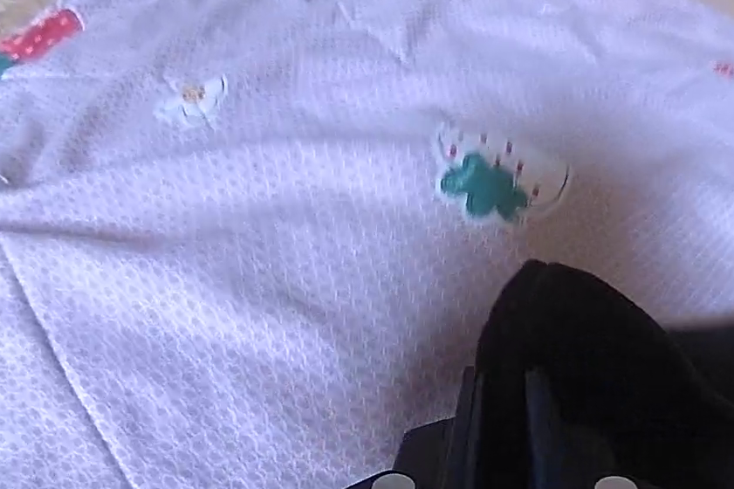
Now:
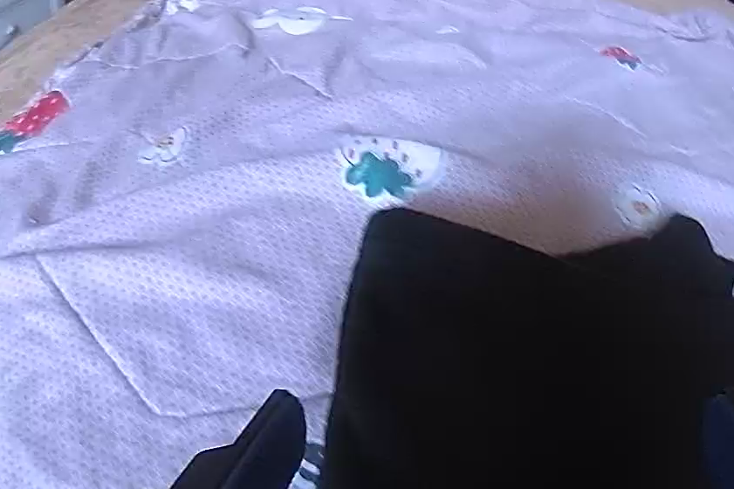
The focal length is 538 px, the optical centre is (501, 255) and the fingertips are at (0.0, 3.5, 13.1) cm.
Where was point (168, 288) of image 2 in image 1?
[176, 315]
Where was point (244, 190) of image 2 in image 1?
[297, 180]
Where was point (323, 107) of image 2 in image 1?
[405, 79]
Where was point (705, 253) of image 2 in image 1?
out of view
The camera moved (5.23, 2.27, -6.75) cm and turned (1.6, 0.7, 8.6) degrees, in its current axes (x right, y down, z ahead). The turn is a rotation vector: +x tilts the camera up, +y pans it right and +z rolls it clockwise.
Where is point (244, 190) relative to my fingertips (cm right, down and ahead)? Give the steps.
Same point in image 1: (297, 180)
Lens distortion: too large to triangulate
Depth by eye ≈ 25.5 cm
Right of the camera ≈ -13.3 cm
Down from the camera ≈ -3.4 cm
Offset = (right, down, depth) - fingertips = (-13.3, -3.4, 25.5) - (0.0, 3.5, 13.1) = (-13.3, -6.9, 12.4) cm
Between the fingers? no
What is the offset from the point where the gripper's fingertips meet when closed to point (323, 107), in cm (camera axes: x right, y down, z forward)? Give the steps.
Same point in image 1: (405, 79)
Lens distortion: too large to triangulate
Depth by eye ≈ 32.5 cm
Right of the camera ≈ -11.5 cm
Down from the camera ≈ -9.5 cm
Offset = (right, down, depth) - fingertips = (-11.5, -9.5, 32.5) - (0.0, 3.5, 13.1) = (-11.5, -13.0, 19.4) cm
Between the fingers? no
